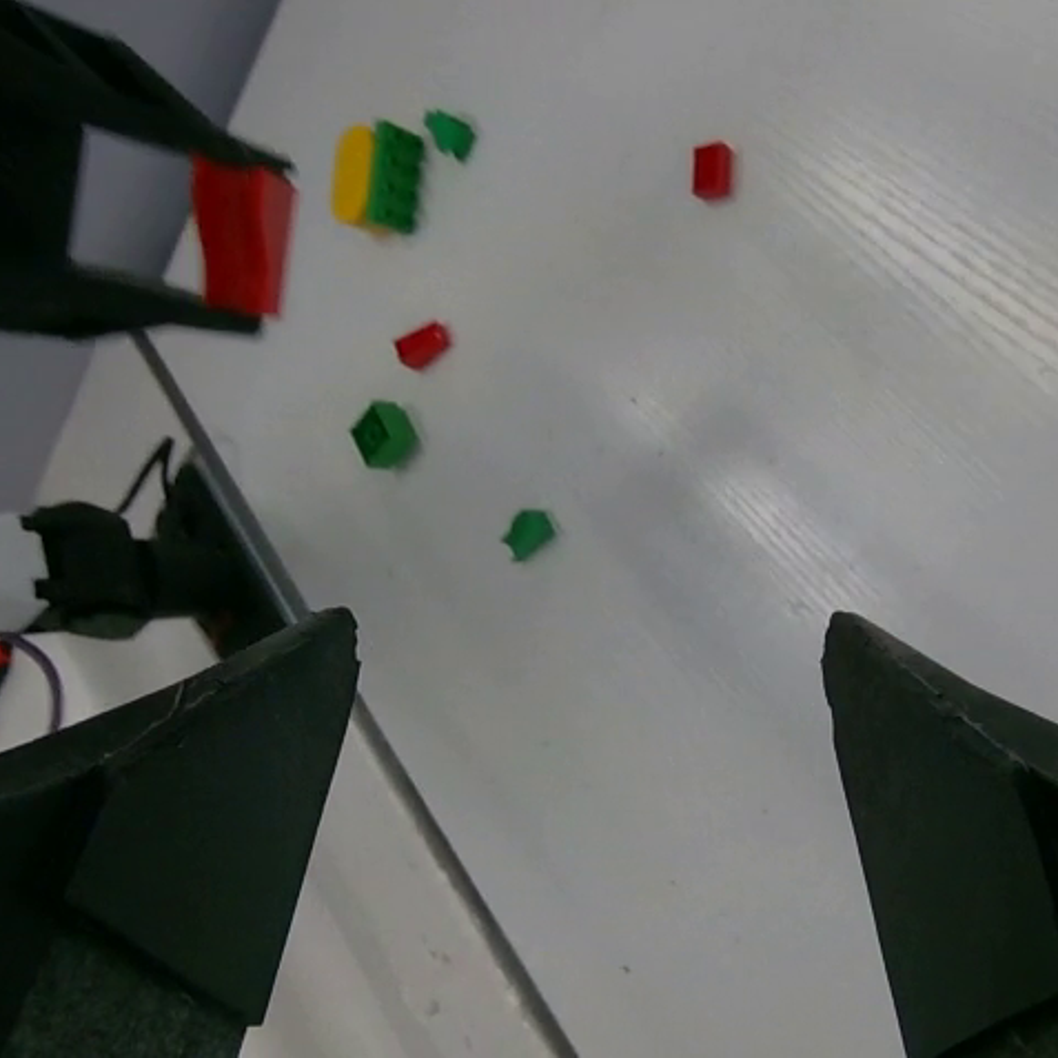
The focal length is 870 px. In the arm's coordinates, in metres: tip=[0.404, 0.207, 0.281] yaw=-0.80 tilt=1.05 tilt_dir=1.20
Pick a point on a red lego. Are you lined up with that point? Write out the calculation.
Red lego: at (713, 158)
Going straight down, the gripper lands at: (978, 582)
Error right in the image ~ -0.118 m
Error up in the image ~ 0.205 m
Image right, in the arm's axes = (cos(yaw), sin(yaw)) = (cos(-0.80), sin(-0.80)) = (0.697, -0.717)
Image up, in the arm's axes = (-sin(yaw), cos(yaw)) = (0.717, 0.697)
Move = error right * image right + error up * image up = -0.118 * (0.697, -0.717) + 0.205 * (0.717, 0.697) = (0.065, 0.227) m
New position = tip + move = (0.404, 0.207) + (0.065, 0.227) = (0.469, 0.434) m
Length of the move = sqrt(0.065**2 + 0.227**2) = 0.236 m
Lined up (within 0.02 m)? 0.236 >= 0.02, so no
